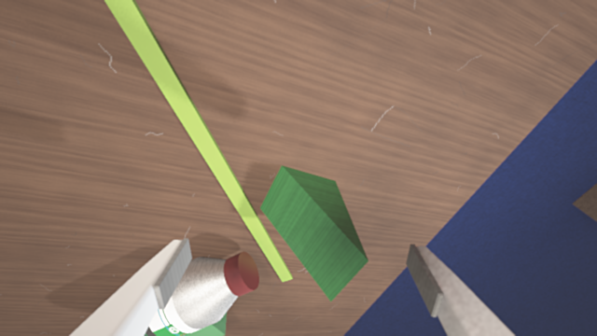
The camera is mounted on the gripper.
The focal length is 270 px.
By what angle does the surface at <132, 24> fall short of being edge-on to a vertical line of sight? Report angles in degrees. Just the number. 90
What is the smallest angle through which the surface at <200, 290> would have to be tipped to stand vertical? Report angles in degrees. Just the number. 32
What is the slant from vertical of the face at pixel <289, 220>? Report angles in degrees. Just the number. 32
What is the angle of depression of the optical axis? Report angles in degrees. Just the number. 53
